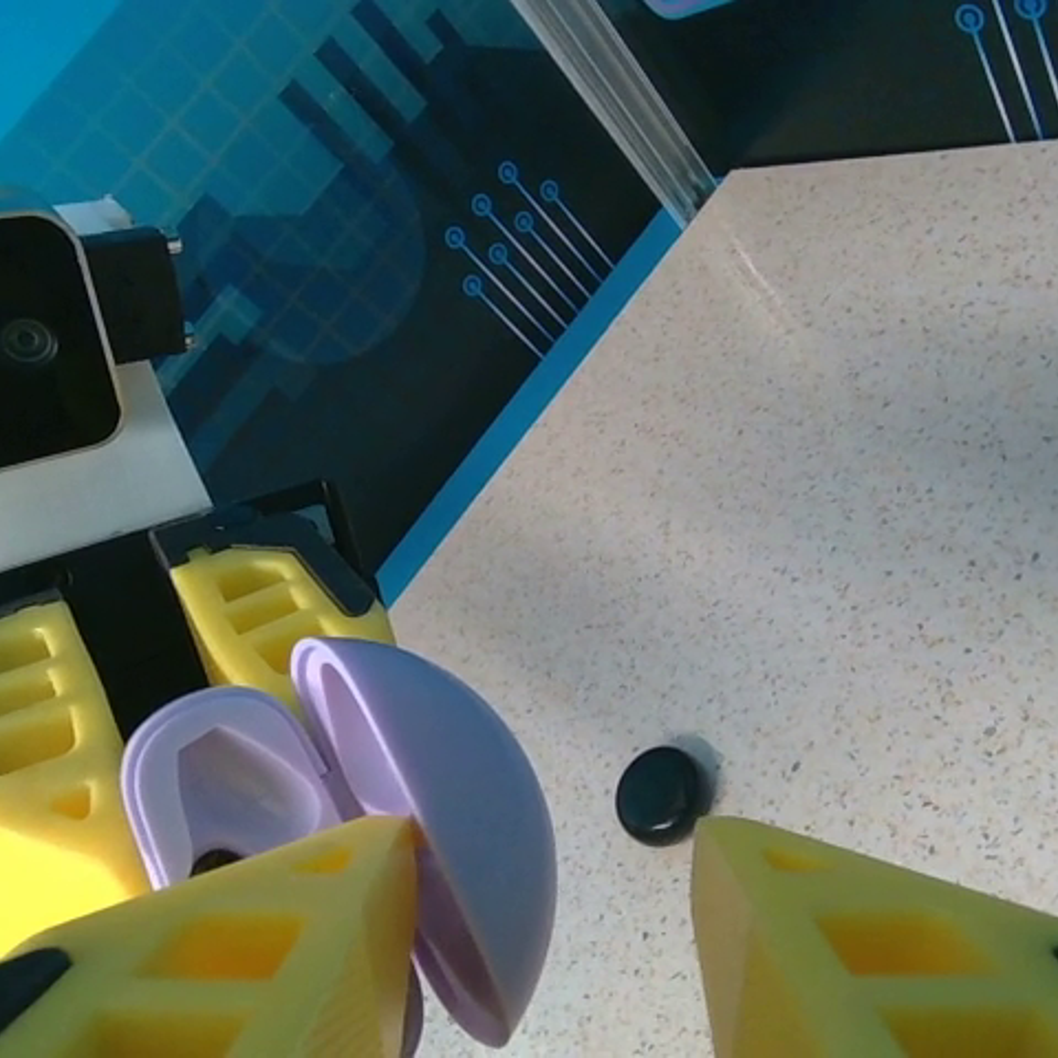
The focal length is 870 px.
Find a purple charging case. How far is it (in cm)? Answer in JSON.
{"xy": [230, 781], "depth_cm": 9.8}
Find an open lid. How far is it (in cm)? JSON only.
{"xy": [439, 816], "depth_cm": 9.0}
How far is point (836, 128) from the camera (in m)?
0.640
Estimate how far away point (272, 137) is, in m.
0.643
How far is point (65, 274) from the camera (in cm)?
13.9
